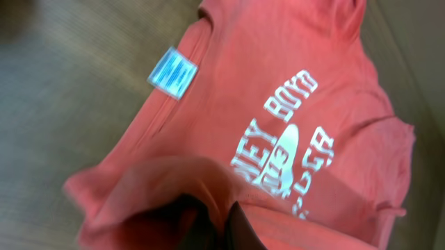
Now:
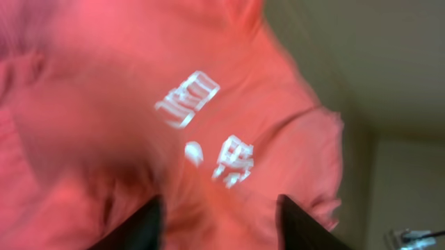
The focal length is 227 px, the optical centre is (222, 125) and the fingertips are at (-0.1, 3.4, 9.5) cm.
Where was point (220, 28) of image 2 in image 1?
[328, 36]
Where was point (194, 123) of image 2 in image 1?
[299, 108]
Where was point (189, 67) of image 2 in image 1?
[299, 65]
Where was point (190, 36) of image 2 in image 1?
[303, 41]
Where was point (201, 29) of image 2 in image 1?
[312, 36]
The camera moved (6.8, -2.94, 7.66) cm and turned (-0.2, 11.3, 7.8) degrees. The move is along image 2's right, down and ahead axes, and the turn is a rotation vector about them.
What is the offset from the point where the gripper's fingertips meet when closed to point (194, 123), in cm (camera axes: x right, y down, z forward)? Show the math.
Match in image 1: (299, 108)
Lens distortion: small
With the camera's turn undone = (299, 108) rotated by (0.2, -11.3, -7.8) degrees = (249, 101)
Disparity in x = 249 - 194 = 55 px
Pixels from centre = 249 - 222 = 27 px
Depth = (focal length · move right - pixels from centre · move ahead) / disparity = (227 · 6.8 - 27 · 7.66) / 55 = (1543.6 - 206.82) / 55 = 1336.78 / 55 = 24.3 cm
Right of the camera = (x - centre x) · depth / focal length = (194 - 222) · 24.3 / 227 = -3.0 cm
Down from the camera = (y - centre y) · depth / focal length = (123 - 125) · 24.3 / 227 = -0.2 cm
Offset = (right, down, depth) - fingertips = (-3.0, -0.2, 24.3) - (-0.1, 3.4, 9.5) = (-2.9, -3.6, 14.8) cm
Is that point where the fingertips would close? no
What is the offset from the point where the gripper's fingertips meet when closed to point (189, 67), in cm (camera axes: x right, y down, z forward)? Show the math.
Match in image 1: (299, 65)
Lens distortion: small
With the camera's turn undone = (299, 65) rotated by (0.2, -11.3, -7.8) degrees = (243, 60)
Disparity in x = 243 - 189 = 54 px
Pixels from centre = 243 - 222 = 21 px
Depth = (focal length · move right - pixels from centre · move ahead) / disparity = (227 · 6.8 - 21 · 7.66) / 54 = (1543.6 - 160.86) / 54 = 1382.74 / 54 = 25.6 cm
Right of the camera ≈ -3.8 cm
Down from the camera ≈ -6.7 cm
Offset = (right, down, depth) - fingertips = (-3.8, -6.7, 25.6) - (-0.1, 3.4, 9.5) = (-3.7, -10.1, 16.1) cm
Is that point where the fingertips would close? no
